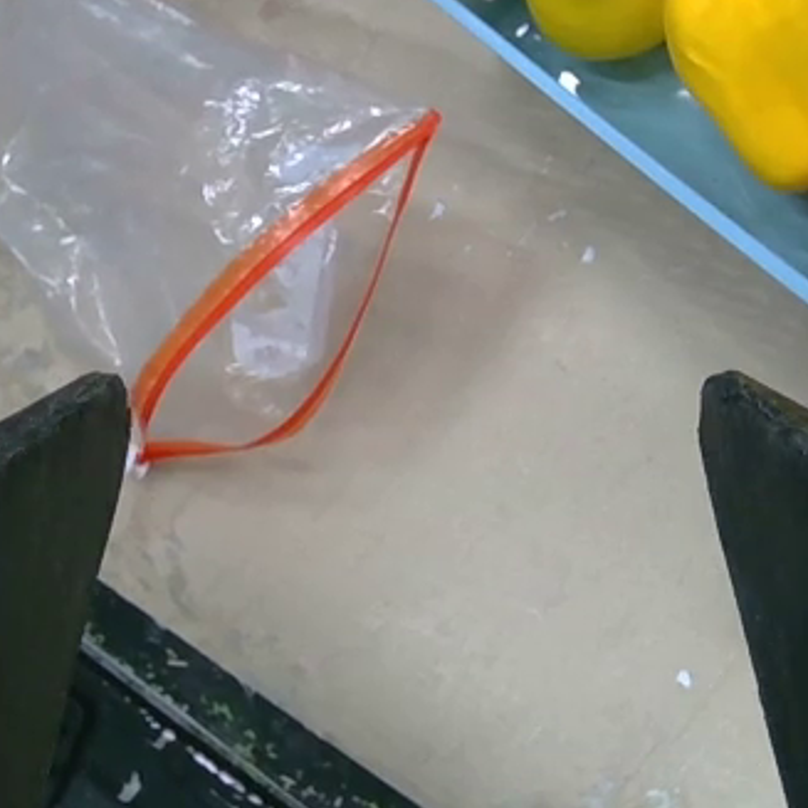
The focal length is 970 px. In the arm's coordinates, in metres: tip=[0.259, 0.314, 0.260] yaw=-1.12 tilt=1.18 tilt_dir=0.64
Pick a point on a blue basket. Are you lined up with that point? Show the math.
Blue basket: at (651, 169)
Going straight down, the gripper lands at: (695, 477)
Error right in the picture ~ 0.009 m (measured in the arm's xy plane; from this camera angle, the point appears left of the landing spot)
Error up in the picture ~ 0.091 m
Picture right, in the arm's axes = (cos(yaw), sin(yaw)) = (cos(-1.12), sin(-1.12)) = (0.436, -0.900)
Picture up, in the arm's axes = (-sin(yaw), cos(yaw)) = (0.900, 0.436)
Move = error right * picture right + error up * picture up = 0.009 * (0.436, -0.900) + 0.091 * (0.900, 0.436) = (0.086, 0.032) m
Goal = tip + move = (0.259, 0.314) + (0.086, 0.032) = (0.345, 0.346) m
Length of the move = sqrt(0.086**2 + 0.032**2) = 0.092 m
Lined up (within 0.02 m)? 0.092 >= 0.02, so no
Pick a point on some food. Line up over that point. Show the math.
Food: at (774, 33)
Going straight down, the gripper lands at: (695, 477)
Error right in the picture ~ 0.049 m
Error up in the picture ~ 0.136 m
Picture right, in the arm's axes = (cos(yaw), sin(yaw)) = (cos(-1.12), sin(-1.12)) = (0.436, -0.900)
Picture up, in the arm's axes = (-sin(yaw), cos(yaw)) = (0.900, 0.436)
Move = error right * picture right + error up * picture up = 0.049 * (0.436, -0.900) + 0.136 * (0.900, 0.436) = (0.144, 0.015) m
Goal = tip + move = (0.259, 0.314) + (0.144, 0.015) = (0.403, 0.329) m
Length of the move = sqrt(0.144**2 + 0.015**2) = 0.145 m
Lined up already (within 0.02 m)? 0.145 >= 0.02, so no
